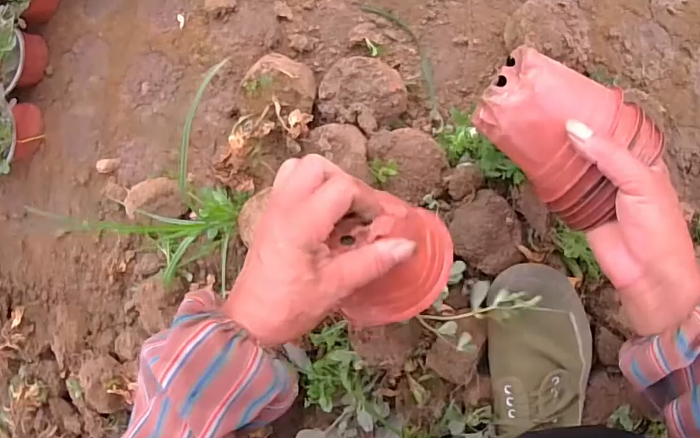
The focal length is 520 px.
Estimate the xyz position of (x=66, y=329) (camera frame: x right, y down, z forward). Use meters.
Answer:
(-0.347, 0.120, 0.556)

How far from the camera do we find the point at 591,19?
43.4 centimetres

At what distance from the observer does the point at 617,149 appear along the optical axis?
0.276 m

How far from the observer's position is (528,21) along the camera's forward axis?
40.4 cm

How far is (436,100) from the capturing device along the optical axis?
18.76 inches

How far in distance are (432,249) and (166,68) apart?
13.99 inches

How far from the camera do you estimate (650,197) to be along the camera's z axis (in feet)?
0.868

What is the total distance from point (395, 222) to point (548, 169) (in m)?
0.107

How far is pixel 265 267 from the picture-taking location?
0.302 m

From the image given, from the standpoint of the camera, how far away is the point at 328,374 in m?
0.479

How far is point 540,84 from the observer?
30.7 centimetres

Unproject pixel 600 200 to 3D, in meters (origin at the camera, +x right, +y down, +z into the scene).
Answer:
(0.157, -0.018, 0.303)

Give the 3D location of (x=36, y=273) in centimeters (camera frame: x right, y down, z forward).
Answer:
(-41.9, 5.3, 60.4)

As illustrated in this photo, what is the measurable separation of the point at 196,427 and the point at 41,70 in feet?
1.640

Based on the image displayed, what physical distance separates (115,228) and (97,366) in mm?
161

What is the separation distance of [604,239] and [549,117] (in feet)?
0.274

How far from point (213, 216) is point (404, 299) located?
0.619 feet

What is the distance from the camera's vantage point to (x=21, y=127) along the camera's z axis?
1.673ft
